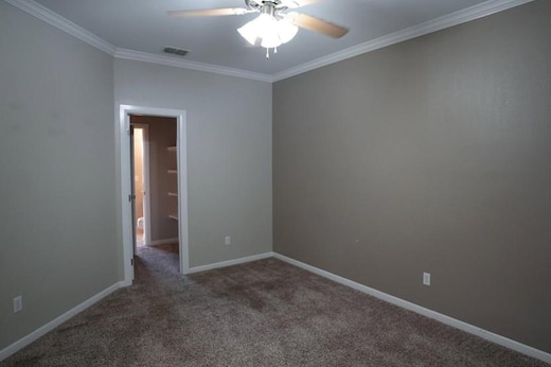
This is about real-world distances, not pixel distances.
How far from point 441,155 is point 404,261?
3.60 ft

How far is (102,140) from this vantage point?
3674 mm

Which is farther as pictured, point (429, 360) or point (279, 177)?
point (279, 177)

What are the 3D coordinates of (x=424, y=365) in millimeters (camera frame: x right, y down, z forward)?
(1060, 1289, 2362)

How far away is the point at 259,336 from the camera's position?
284 cm

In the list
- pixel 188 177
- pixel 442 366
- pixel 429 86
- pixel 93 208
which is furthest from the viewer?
pixel 188 177

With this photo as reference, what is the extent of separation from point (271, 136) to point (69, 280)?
301cm

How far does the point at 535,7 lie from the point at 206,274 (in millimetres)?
4236

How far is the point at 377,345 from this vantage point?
8.67ft

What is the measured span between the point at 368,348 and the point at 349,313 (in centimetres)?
60

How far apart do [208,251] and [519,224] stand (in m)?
3.52

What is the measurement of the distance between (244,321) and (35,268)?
5.81 feet

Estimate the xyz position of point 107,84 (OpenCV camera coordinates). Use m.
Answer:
(-1.80, -1.07, 3.75)

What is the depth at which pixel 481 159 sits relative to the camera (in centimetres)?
266

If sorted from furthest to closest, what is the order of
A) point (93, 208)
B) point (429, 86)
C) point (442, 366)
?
point (93, 208) → point (429, 86) → point (442, 366)

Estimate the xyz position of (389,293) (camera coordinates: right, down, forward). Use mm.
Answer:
(1176, 1125, 3430)

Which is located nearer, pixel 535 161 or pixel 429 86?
pixel 535 161

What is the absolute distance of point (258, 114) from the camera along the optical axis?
4.90 meters

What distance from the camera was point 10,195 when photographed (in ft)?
8.69

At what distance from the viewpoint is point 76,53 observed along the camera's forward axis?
10.8 ft

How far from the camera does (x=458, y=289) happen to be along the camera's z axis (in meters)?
2.85

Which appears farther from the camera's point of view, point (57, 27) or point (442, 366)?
point (57, 27)

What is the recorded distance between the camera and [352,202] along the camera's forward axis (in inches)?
150
